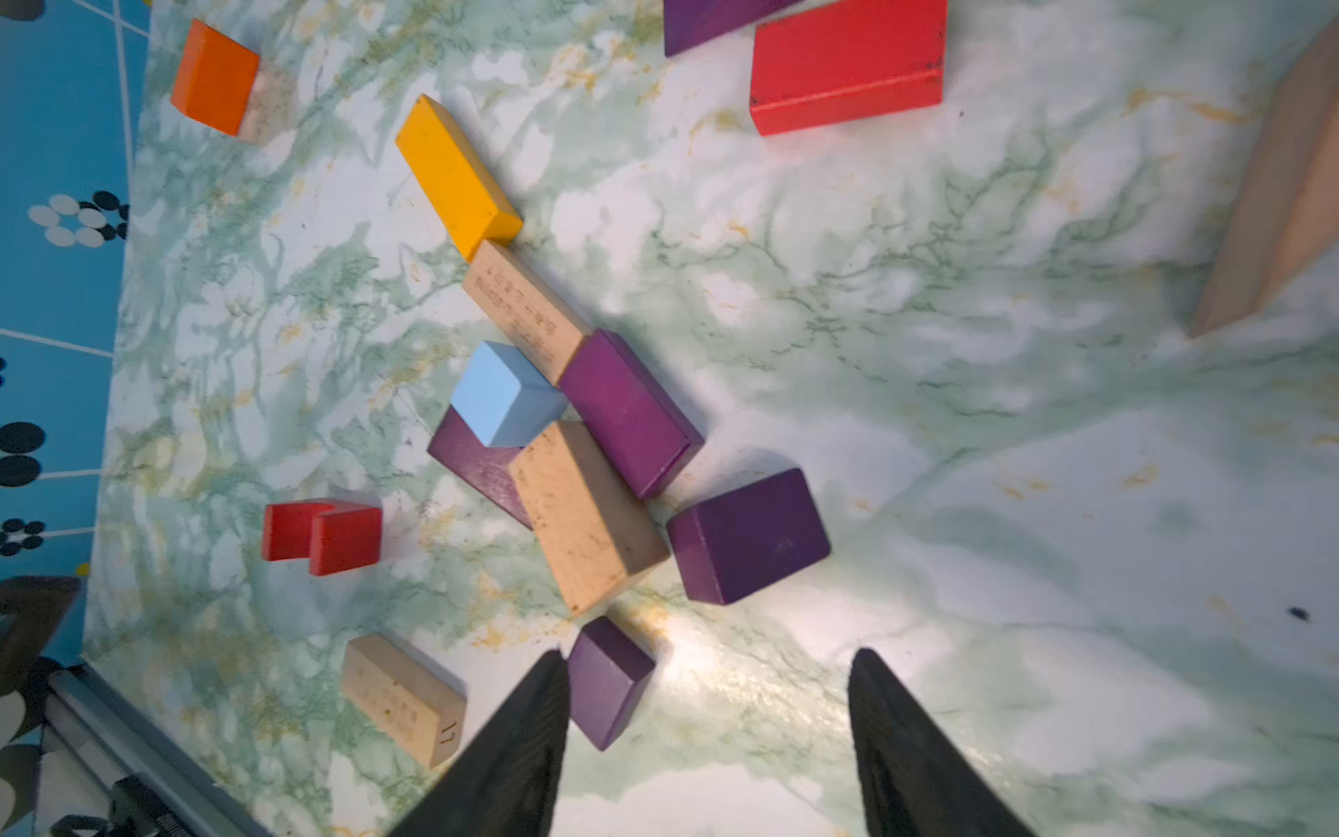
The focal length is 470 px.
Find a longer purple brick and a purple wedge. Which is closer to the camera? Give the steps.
Longer purple brick: at (626, 413), depth ≈ 17.7 cm
Purple wedge: at (475, 464), depth ≈ 20.4 cm
Compare the depths: 17.7 < 20.4
Closer to the camera: longer purple brick
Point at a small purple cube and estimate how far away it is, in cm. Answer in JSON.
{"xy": [609, 681], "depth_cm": 17.1}
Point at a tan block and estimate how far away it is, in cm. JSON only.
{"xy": [402, 699], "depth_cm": 21.7}
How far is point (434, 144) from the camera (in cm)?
23.0
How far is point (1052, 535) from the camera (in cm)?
13.2
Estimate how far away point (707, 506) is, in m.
0.148
